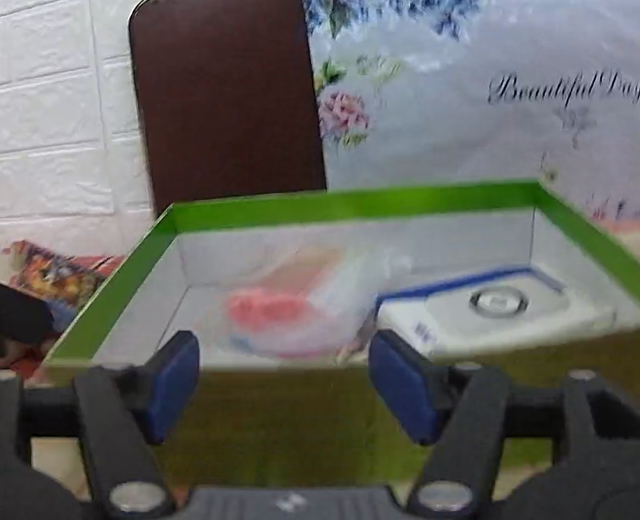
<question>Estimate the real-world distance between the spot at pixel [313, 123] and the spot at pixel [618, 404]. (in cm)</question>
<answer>40.0</answer>
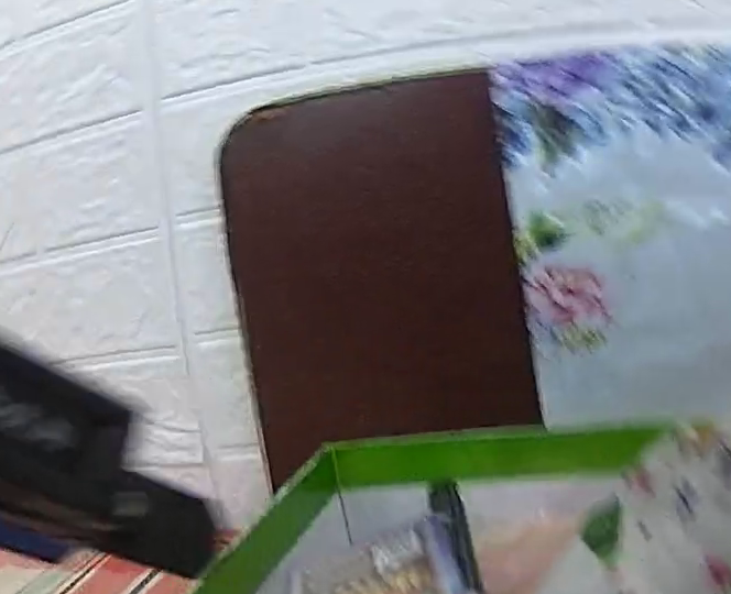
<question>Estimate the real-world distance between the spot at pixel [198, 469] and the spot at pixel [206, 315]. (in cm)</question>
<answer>10.1</answer>
